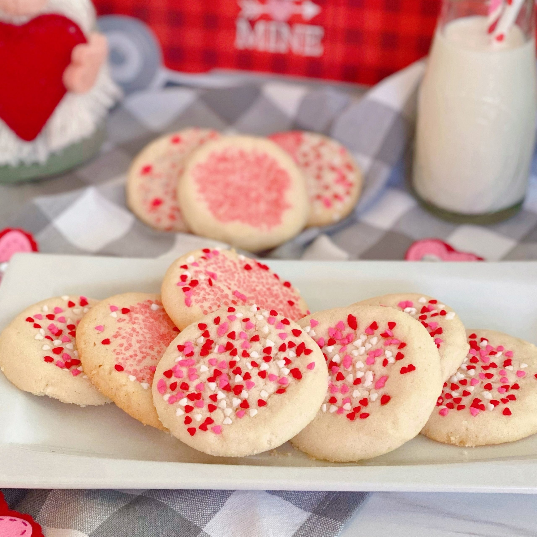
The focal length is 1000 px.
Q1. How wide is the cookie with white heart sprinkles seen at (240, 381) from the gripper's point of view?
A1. 6.9 centimetres

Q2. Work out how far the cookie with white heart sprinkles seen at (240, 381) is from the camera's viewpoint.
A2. 39.6 centimetres

